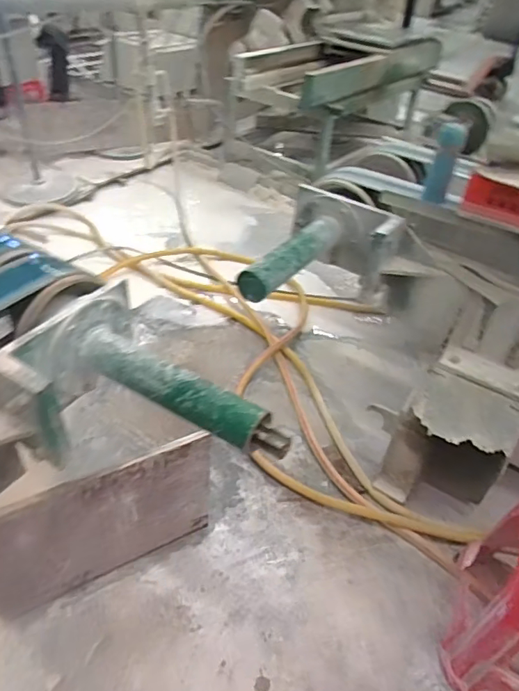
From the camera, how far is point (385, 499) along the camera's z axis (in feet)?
5.12

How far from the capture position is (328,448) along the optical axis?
5.576ft

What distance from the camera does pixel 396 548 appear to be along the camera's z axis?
4.687 ft

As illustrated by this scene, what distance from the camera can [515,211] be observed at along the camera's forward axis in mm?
1187

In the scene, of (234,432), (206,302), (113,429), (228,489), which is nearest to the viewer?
(234,432)

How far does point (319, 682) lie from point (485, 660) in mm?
372

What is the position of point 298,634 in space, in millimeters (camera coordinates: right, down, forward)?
(95, 711, 1250)

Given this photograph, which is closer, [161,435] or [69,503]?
[69,503]

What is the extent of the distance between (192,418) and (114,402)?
93.8 centimetres

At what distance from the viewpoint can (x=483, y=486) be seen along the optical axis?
4.780 ft

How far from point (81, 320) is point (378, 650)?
1.04 meters

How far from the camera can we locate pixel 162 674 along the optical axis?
1161 millimetres

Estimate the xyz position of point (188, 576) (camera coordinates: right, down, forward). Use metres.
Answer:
(-0.192, 0.621, 1.366)

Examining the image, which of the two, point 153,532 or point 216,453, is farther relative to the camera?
point 216,453

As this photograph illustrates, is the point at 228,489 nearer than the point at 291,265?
No

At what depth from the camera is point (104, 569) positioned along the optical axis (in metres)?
1.29

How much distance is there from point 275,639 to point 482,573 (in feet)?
1.92

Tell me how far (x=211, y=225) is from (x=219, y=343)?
0.99 metres

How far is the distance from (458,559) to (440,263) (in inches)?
32.46

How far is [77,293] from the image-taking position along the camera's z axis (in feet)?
3.44

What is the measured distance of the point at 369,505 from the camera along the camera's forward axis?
1.56 meters

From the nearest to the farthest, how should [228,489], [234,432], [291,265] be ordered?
[234,432], [291,265], [228,489]

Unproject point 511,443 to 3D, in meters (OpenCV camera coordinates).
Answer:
(0.647, 0.253, 1.305)
